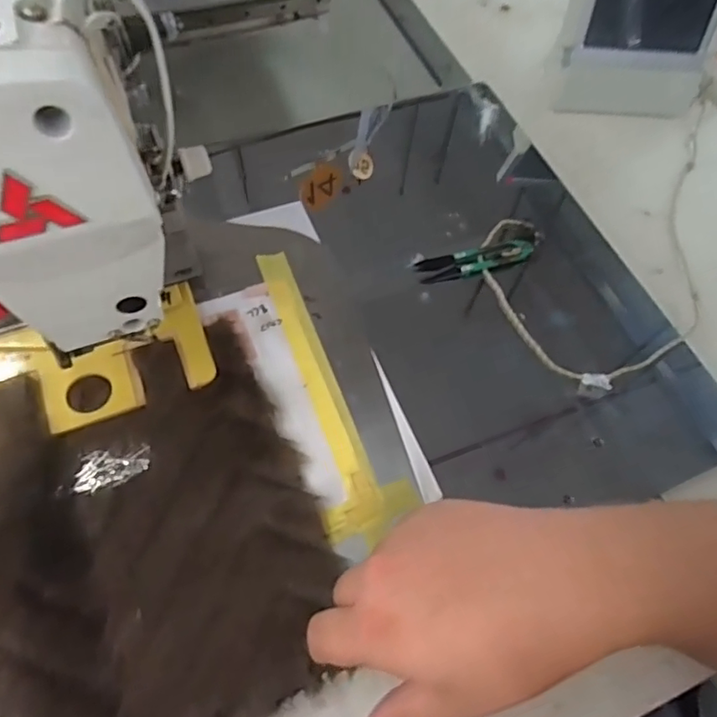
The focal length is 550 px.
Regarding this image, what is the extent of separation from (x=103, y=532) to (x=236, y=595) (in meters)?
0.098

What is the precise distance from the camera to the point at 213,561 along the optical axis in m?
0.356

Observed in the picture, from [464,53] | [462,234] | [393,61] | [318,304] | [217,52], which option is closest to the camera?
[318,304]

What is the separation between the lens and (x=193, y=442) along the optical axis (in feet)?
1.299

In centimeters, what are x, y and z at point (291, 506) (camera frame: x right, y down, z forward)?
(-4.5, 10.1, 37.7)

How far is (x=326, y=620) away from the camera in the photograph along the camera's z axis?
27.2cm

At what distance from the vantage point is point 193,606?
34.3 cm

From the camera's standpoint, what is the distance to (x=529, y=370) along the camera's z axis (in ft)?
1.528

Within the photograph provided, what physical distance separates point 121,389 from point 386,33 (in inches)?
20.83

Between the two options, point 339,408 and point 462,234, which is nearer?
point 339,408

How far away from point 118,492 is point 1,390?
11.7 cm

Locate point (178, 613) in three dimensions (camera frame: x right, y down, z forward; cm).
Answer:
(-11.1, 15.7, 34.1)

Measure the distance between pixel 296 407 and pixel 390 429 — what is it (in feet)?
0.242

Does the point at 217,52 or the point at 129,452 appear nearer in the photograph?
the point at 129,452

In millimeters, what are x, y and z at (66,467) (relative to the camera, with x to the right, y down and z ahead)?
(-201, 75, 381)

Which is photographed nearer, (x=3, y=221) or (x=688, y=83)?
(x=3, y=221)

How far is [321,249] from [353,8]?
1.220 ft

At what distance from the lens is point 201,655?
332 mm

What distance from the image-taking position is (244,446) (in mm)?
395

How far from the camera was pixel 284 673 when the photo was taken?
1.099 ft

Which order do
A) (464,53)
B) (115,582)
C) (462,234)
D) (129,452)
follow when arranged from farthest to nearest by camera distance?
1. (464,53)
2. (462,234)
3. (129,452)
4. (115,582)

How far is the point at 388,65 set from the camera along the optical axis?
63.3 centimetres

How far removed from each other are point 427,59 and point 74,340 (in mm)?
546
